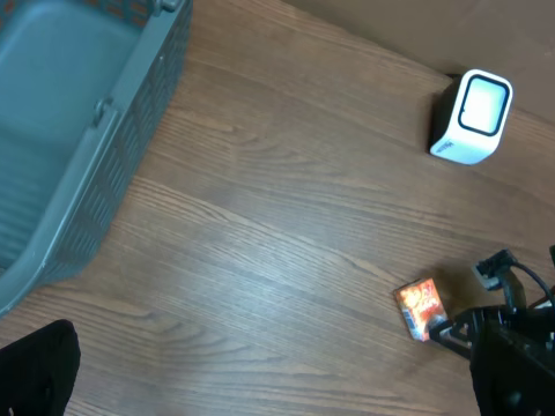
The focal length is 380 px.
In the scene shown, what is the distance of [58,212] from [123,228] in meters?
0.283

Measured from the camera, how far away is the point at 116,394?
444mm

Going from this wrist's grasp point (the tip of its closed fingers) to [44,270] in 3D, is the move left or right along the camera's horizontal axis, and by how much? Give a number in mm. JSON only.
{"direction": "left", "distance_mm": 131}

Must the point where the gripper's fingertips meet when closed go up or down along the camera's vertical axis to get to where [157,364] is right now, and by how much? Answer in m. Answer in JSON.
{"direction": "down", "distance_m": 0.161}

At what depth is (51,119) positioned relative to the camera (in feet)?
1.574

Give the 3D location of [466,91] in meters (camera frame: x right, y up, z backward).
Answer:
(0.286, 0.176, -0.572)

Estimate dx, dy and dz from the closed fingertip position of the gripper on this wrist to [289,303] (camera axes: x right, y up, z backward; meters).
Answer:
(0.020, -0.097, -0.422)

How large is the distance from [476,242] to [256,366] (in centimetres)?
39.9

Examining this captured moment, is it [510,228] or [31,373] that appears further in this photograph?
[510,228]

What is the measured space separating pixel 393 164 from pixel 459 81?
0.158 meters

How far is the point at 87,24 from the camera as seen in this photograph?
522 millimetres

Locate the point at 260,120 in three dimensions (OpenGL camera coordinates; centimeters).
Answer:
(-2.6, 13.3, -57.1)

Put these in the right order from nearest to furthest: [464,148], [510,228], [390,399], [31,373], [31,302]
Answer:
1. [31,373]
2. [31,302]
3. [390,399]
4. [464,148]
5. [510,228]

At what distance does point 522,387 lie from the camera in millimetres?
70

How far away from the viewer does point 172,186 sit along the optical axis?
51.8cm

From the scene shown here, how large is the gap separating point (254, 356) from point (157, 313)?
13.8 cm

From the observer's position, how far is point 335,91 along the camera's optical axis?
613mm

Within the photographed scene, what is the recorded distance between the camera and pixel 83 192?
22.9 cm

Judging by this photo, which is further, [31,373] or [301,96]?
[301,96]

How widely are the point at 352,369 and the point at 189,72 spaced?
1.607 ft

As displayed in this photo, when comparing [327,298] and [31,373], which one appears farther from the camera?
[327,298]

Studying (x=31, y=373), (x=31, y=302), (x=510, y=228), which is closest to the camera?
(x=31, y=373)

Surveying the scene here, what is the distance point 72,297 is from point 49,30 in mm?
366

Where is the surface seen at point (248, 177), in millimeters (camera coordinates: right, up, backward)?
(-43, 44, -546)

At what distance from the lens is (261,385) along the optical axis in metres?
0.484

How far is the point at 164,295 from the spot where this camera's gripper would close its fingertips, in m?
0.421

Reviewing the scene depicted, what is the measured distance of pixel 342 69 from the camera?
627 mm
